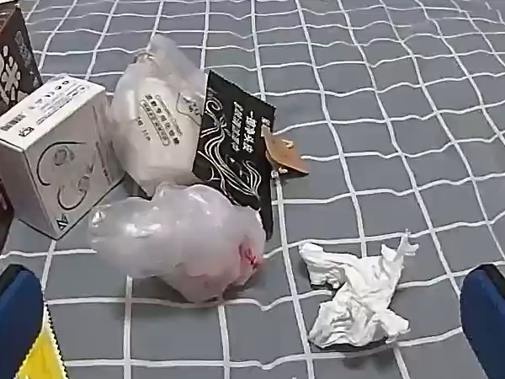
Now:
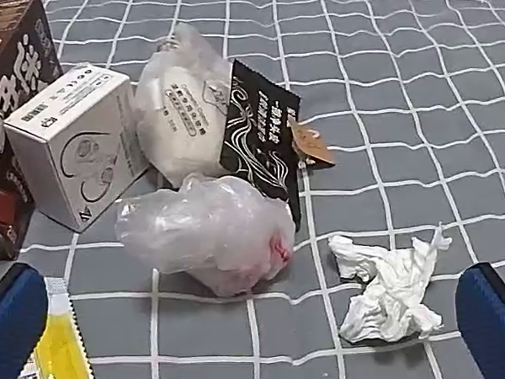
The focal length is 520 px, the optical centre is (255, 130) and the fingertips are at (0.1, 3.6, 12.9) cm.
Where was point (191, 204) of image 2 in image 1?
[161, 212]
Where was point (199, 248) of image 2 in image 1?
[168, 254]
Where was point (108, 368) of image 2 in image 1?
[83, 371]
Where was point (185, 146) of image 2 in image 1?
[159, 156]
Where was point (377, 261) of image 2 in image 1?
[346, 268]
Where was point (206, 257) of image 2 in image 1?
[176, 263]
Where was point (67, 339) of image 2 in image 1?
[43, 343]
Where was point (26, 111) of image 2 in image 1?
[5, 121]
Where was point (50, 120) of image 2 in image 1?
[28, 129]
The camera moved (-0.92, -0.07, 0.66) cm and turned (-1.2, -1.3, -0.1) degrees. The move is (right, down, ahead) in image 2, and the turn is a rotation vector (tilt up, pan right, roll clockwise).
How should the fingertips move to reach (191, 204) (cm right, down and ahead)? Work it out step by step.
Same point in image 1: (161, 212)
Lens distortion: small
Without the rotation = (161, 212) rotated by (1.2, 1.3, 0.1) degrees = (173, 200)
Shift in x = 173 - 191 = -18 px
Pixels from centre = 173 - 255 = -82 px
Depth = (focal length · move right - pixels from centre · move ahead) / shift = (520 · (-0.92) - (-82) · 0.66) / (-18) = (-478.4 - (-54.12)) / (-18) = -424.28 / (-18) = 23.6 cm
Right of the camera = (x - centre x) · depth / focal length = (191 - 255) · 23.6 / 520 = -2.9 cm
Down from the camera = (y - centre y) · depth / focal length = (204 - 130) · 23.6 / 520 = 3.4 cm
Offset = (right, down, depth) - fingertips = (-2.9, 3.4, 23.6) - (0.1, 3.6, 12.9) = (-3.0, -0.2, 10.7) cm
Between the fingers? no
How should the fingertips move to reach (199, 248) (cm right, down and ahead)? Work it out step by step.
Same point in image 1: (168, 254)
Lens distortion: small
Without the rotation = (168, 254) rotated by (1.2, 1.3, 0.1) degrees = (180, 242)
Shift in x = 180 - 199 = -19 px
Pixels from centre = 180 - 255 = -75 px
Depth = (focal length · move right - pixels from centre · move ahead) / shift = (520 · (-0.92) - (-75) · 0.66) / (-19) = (-478.4 - (-49.5)) / (-19) = -428.9 / (-19) = 22.6 cm
Right of the camera = (x - centre x) · depth / focal length = (199 - 255) · 22.6 / 520 = -2.4 cm
Down from the camera = (y - centre y) · depth / focal length = (248 - 130) · 22.6 / 520 = 5.1 cm
Offset = (right, down, depth) - fingertips = (-2.4, 5.1, 22.6) - (0.1, 3.6, 12.9) = (-2.5, 1.5, 9.7) cm
Between the fingers? no
